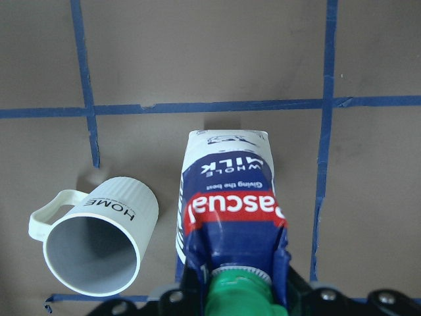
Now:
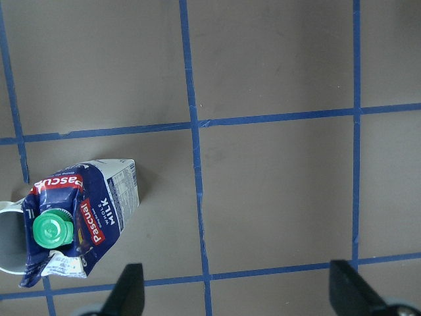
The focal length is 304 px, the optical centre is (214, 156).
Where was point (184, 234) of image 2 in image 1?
[292, 246]
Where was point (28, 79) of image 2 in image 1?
[104, 27]
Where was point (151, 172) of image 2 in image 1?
hidden
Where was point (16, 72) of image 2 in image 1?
[87, 16]
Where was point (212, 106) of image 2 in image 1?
[357, 78]
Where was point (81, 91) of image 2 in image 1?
[175, 47]
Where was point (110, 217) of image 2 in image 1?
hidden
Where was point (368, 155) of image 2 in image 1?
out of view
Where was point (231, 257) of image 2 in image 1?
[349, 280]
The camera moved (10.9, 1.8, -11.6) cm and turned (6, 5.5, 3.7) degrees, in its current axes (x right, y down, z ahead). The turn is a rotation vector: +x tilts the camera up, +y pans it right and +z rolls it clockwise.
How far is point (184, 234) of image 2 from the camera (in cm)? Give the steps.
Match in image 1: (292, 246)
Lens distortion: small
Without the rotation = (292, 246) rotated by (-6, -5.5, -3.7) degrees = (271, 275)
Parallax in x = 271 − 184 = 87 px
Pixels from centre = 271 − 214 = 57 px
Depth = (focal length × move right − pixels from centre × move ahead) ÷ parallax = (304 × 10.9 − 57 × (-11.6)) ÷ 87 = (3313.6 − (-661.2)) ÷ 87 = 3974.8 ÷ 87 = 45.7 cm
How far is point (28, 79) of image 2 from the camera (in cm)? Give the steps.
Match in image 1: (104, 27)
Lens distortion: small
Without the rotation = (104, 27) rotated by (-6, -5.5, -3.7) degrees = (67, 67)
Parallax in x = 67 − 28 = 39 px
Pixels from centre = 67 − 214 = -147 px
Depth = (focal length × move right − pixels from centre × move ahead) ÷ parallax = (304 × 10.9 − (-147) × (-11.6)) ÷ 39 = (3313.6 − 1705.2) ÷ 39 = 1608.4 ÷ 39 = 41.2 cm
